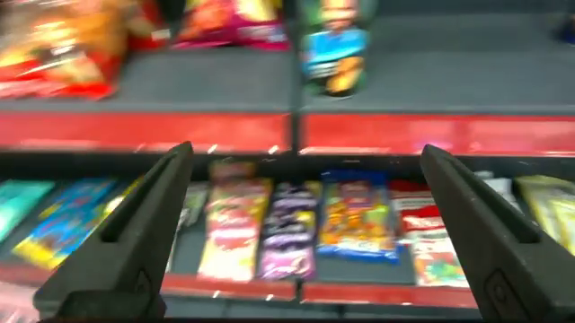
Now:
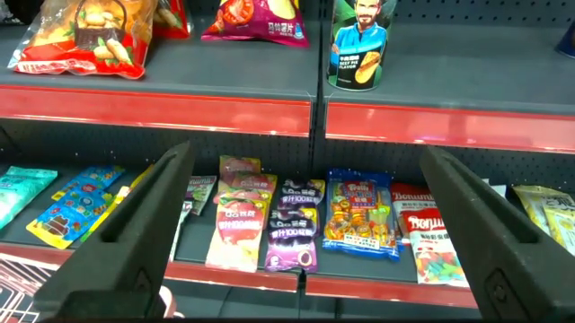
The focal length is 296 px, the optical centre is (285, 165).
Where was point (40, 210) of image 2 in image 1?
[34, 226]
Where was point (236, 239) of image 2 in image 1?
[231, 247]
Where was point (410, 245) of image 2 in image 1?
[409, 245]
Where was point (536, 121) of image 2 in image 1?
[533, 123]
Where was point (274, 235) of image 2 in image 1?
[269, 241]
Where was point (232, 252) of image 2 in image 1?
[226, 261]
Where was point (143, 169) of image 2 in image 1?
[134, 178]
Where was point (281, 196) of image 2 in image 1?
[276, 200]
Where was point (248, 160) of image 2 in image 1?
[241, 163]
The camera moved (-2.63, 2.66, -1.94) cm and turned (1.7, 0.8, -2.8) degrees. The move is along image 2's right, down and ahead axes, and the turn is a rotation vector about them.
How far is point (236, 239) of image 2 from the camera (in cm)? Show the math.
Same point in image 1: (231, 247)
Lens distortion: small
With the camera's turn undone = (231, 247) rotated by (-1.7, -0.8, 2.8) degrees = (222, 254)
Shift in y = 254 - 239 = 15 px
Pixels from centre = 254 - 165 = 89 px
Depth = (focal length · move down - pixels from centre · move ahead) / shift = (296 · 2.66 - 89 · (-1.94)) / 15 = (787.36 - (-172.66)) / 15 = 960.02 / 15 = 64.0 cm
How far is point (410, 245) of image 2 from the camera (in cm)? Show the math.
Same point in image 1: (409, 245)
Lens distortion: small
With the camera's turn undone = (409, 245) rotated by (-1.7, -0.8, 2.8) degrees = (401, 260)
Shift in y = 260 - 245 = 15 px
Pixels from centre = 260 - 165 = 95 px
Depth = (focal length · move down - pixels from centre · move ahead) / shift = (296 · 2.66 - 95 · (-1.94)) / 15 = (787.36 - (-184.3)) / 15 = 971.66 / 15 = 64.8 cm
